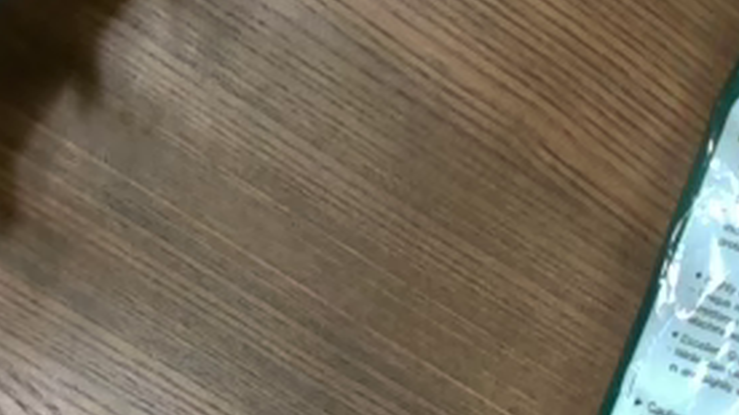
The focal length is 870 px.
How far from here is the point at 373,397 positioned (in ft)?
0.732

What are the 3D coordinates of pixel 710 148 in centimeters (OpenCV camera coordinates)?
(8.4, -1.5, 20.5)

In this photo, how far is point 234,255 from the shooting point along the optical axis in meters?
0.228

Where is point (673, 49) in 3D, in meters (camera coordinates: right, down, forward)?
(0.076, -0.040, 0.211)

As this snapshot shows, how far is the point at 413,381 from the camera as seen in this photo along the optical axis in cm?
22.2

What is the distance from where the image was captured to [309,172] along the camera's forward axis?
0.738 feet

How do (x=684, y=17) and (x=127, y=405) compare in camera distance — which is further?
(x=127, y=405)

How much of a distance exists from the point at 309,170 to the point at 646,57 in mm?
89

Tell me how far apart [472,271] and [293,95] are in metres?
0.063

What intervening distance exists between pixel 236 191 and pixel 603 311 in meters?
0.098

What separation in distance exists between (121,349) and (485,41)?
0.399 ft

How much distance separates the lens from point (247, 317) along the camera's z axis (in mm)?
228

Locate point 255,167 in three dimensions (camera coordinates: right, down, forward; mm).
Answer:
(-28, -10, 227)

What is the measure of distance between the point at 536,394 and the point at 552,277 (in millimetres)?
30

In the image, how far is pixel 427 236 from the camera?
8.68 inches

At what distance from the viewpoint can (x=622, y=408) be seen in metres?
0.201

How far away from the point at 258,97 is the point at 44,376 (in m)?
0.091

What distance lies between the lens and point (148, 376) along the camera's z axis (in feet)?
0.760

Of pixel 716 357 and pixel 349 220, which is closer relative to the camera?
pixel 716 357

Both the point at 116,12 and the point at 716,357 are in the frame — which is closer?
the point at 716,357

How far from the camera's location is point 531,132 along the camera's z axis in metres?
0.216
